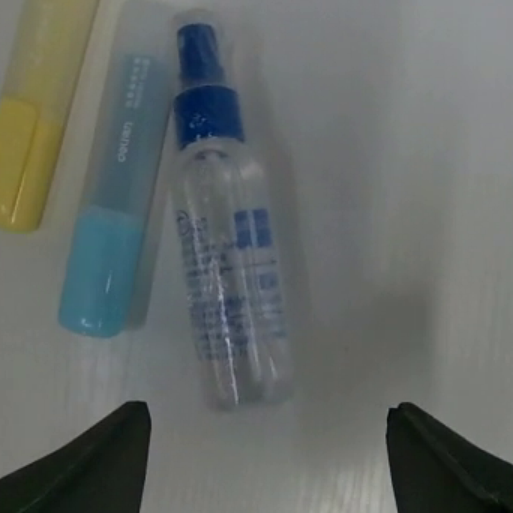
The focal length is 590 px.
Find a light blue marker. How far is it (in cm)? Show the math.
Pixel: (137, 101)
Opposite edges: (89, 335), (155, 3)
Apparent span = √((155 - 89)² + (335 - 3)²) = 338 px
Physical span ≈ 11.9 cm
Depth = focal length · physical span / apparent span = 590 · 11.9 / 338 = 20.8 cm
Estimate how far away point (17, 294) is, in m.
0.224
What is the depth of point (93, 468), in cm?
10.5
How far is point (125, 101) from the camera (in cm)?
20.2
